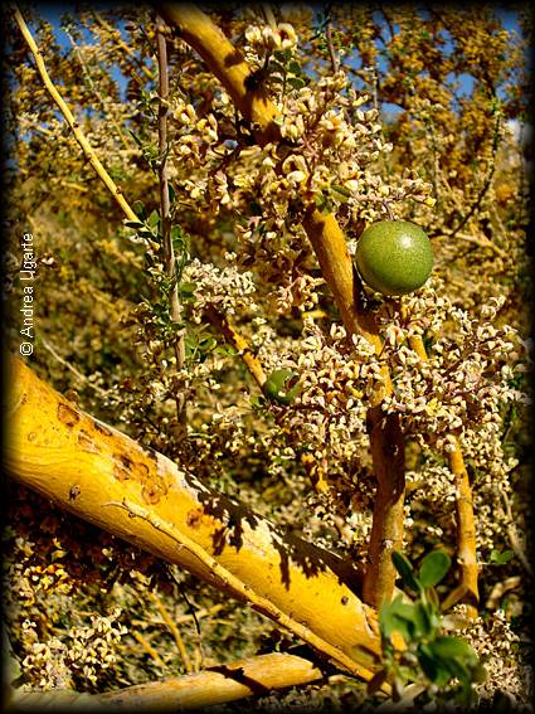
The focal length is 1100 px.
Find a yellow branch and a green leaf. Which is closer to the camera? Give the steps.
Yellow branch: at (184, 521), depth ≈ 41.4 cm
Green leaf: at (453, 650), depth ≈ 30.7 cm
Comparison: 30.7 < 41.4
Closer to the camera: green leaf
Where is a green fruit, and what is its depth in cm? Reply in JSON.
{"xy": [394, 257], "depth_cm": 36.6}
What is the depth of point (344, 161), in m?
0.37
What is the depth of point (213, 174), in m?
0.37
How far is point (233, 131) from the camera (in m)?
0.37
